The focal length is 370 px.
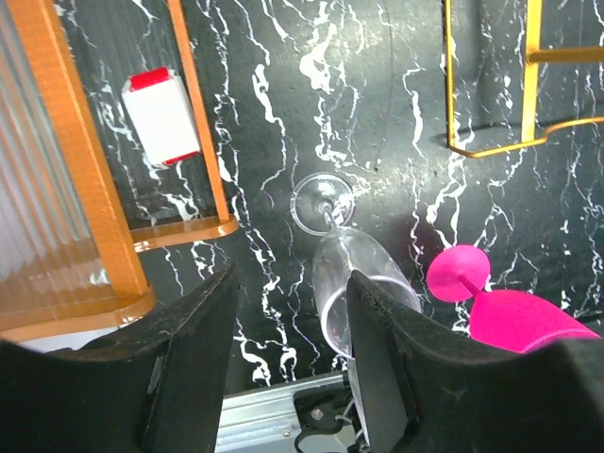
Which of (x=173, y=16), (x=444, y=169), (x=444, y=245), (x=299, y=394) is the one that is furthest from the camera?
(x=299, y=394)

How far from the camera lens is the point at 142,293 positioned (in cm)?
23.3

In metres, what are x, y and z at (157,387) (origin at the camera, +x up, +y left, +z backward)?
(-0.029, 0.025, -0.066)

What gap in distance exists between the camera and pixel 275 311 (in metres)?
0.434

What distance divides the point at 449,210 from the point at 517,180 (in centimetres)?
7.8

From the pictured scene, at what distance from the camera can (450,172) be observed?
0.385 metres

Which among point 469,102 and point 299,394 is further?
point 299,394

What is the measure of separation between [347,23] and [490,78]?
149 millimetres

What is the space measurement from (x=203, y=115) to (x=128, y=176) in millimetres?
106

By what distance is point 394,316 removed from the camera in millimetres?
93

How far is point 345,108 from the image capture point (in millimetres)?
356

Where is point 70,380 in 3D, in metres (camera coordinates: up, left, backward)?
(-0.019, 0.028, -0.046)

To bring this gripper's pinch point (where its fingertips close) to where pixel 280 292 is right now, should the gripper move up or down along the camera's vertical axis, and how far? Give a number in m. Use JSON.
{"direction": "down", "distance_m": 0.053}

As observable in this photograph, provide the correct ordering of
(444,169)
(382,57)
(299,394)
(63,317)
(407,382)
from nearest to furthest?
1. (407,382)
2. (63,317)
3. (382,57)
4. (444,169)
5. (299,394)

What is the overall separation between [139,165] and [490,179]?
1.187 ft

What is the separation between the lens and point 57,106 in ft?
0.640

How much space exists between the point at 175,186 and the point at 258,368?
0.248 metres

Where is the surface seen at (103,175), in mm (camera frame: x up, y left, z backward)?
(31, 109, -210)

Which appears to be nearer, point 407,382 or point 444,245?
point 407,382

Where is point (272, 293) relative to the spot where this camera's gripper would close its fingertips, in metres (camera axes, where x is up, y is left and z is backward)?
(-0.054, 0.024, -0.276)

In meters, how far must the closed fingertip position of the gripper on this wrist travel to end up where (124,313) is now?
0.131

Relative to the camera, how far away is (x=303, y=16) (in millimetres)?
326

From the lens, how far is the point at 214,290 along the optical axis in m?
0.116

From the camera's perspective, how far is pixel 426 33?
1.104ft

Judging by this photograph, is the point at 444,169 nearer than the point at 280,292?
Yes

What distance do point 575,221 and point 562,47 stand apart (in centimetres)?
18.7

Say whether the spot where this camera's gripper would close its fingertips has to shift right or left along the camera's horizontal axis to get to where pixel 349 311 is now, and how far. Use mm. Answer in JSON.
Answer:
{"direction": "right", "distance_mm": 22}
